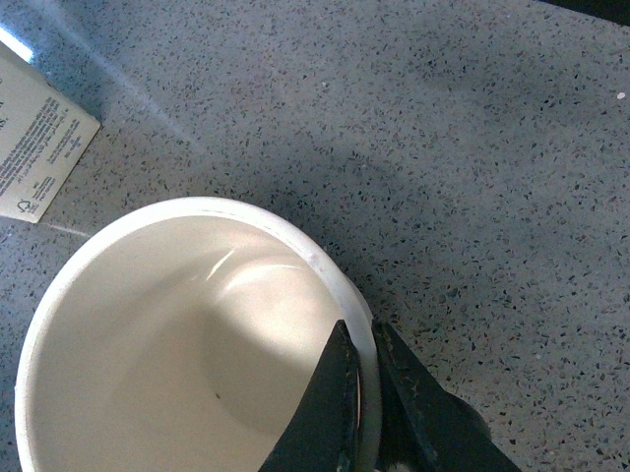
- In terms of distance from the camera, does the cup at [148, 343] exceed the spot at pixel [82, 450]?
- Yes
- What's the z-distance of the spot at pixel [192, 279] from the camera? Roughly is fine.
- ~6 in
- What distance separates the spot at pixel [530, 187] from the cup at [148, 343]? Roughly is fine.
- ~7 in
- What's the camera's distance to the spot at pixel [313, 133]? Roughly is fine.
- ~8 in
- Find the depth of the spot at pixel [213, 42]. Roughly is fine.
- ~9 in
